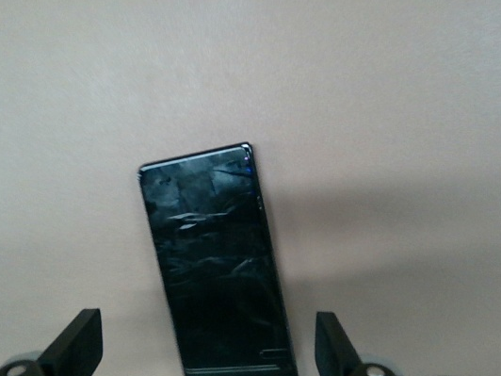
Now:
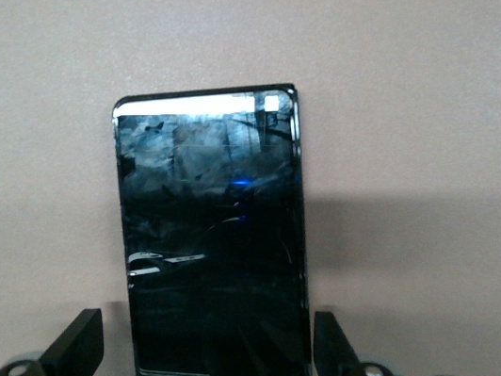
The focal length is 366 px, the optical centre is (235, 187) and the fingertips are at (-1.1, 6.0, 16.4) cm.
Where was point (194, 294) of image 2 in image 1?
[206, 282]
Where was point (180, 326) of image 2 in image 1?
[199, 304]
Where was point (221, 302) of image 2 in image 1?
[223, 285]
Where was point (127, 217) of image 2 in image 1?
[156, 239]
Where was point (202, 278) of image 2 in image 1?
[208, 271]
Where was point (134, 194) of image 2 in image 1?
[158, 225]
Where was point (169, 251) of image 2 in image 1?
[185, 257]
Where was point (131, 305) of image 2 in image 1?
[167, 295]
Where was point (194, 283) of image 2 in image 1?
[204, 275]
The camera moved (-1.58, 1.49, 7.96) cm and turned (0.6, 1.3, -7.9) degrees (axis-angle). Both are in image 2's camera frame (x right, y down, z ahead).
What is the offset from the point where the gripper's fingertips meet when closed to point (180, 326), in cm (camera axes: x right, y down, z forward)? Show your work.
Match in image 1: (199, 304)
Lens distortion: small
With the camera's turn undone = (199, 304) rotated by (-0.6, -1.3, 7.9) degrees = (174, 302)
Disparity in y = 302 − 326 = -24 px
Pixels from centre = 302 − 187 = 115 px
Depth = (focal length × move down − pixels from centre × move ahead) / disparity = (366 × 1.49 − 115 × 7.96) / (-24) = (545.34 − 915.4) / (-24) = -370.06 / (-24) = 15.4 cm
Right of the camera = (x − centre x) × depth / focal length = (180 − 235) × 15.4 / 366 = -2.3 cm
Down from the camera = (y − centre y) × depth / focal length = (326 − 187) × 15.4 / 366 = 5.8 cm
From the fingertips = (right, down, depth) − fingertips = (-2.3, 5.8, 15.4) − (-1.1, 6.0, 16.4) = (-1.2, -0.2, -1.0) cm
Would closing now pinch that exact spot? yes
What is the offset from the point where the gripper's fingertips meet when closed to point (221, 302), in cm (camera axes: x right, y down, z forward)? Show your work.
Match in image 1: (223, 285)
Lens distortion: small
With the camera's turn undone = (223, 285) rotated by (-0.6, -1.3, 7.9) degrees = (201, 286)
Disparity in x = 201 − 221 = -20 px
Pixels from centre = 201 − 235 = -34 px
Depth = (focal length × move right − pixels from centre × move ahead) / disparity = (366 × (-1.58) − (-34) × 7.96) / (-20) = (-578.28 − (-270.64)) / (-20) = -307.64 / (-20) = 15.4 cm
Right of the camera = (x − centre x) × depth / focal length = (221 − 235) × 15.4 / 366 = -0.6 cm
Down from the camera = (y − centre y) × depth / focal length = (302 − 187) × 15.4 / 366 = 4.8 cm
From the fingertips = (right, down, depth) − fingertips = (-0.6, 4.8, 15.4) − (-1.1, 6.0, 16.4) = (0.5, -1.2, -1.0) cm
Would closing now pinch that exact spot? maybe
